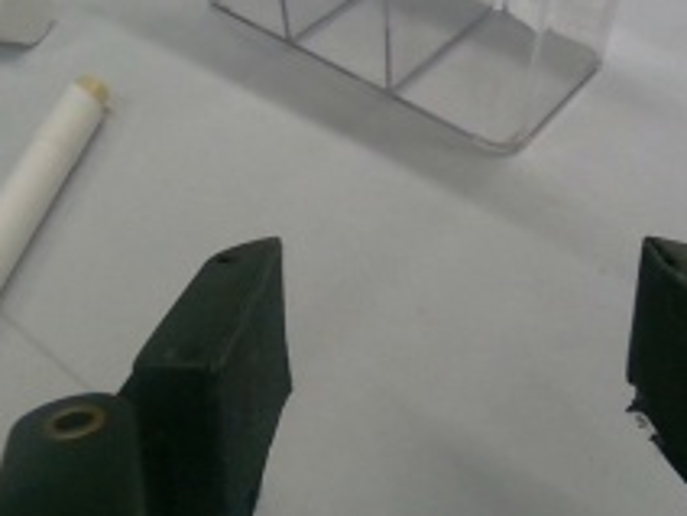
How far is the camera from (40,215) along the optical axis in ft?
0.615

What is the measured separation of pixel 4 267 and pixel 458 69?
128mm

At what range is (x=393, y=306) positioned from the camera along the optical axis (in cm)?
16.7

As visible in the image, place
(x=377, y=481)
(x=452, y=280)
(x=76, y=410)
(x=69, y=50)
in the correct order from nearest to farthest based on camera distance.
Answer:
1. (x=76, y=410)
2. (x=377, y=481)
3. (x=452, y=280)
4. (x=69, y=50)

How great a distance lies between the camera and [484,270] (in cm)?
17.2

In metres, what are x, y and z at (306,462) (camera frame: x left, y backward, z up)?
(0.007, -0.146, -0.042)

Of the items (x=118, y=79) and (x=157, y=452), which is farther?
(x=118, y=79)

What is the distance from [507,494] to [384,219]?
3.01 inches

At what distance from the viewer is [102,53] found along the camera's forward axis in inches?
9.25

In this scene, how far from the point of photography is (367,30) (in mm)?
206

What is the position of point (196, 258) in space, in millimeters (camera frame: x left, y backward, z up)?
(37, -181, 0)

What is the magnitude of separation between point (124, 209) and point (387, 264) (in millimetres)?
73

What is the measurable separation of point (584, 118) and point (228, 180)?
0.343 feet

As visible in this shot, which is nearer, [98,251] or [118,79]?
[98,251]

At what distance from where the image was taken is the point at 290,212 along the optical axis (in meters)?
0.187

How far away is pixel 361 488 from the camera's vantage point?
14.2 cm

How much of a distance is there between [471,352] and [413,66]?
3.53 inches

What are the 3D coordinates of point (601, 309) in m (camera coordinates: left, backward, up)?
(-0.061, -0.163, -0.012)

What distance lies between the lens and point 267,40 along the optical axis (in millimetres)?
234

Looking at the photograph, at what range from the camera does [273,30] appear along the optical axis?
0.235 m

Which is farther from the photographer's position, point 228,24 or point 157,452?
point 228,24

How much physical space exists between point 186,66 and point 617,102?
5.31 inches

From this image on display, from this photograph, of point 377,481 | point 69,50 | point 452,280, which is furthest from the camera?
point 69,50
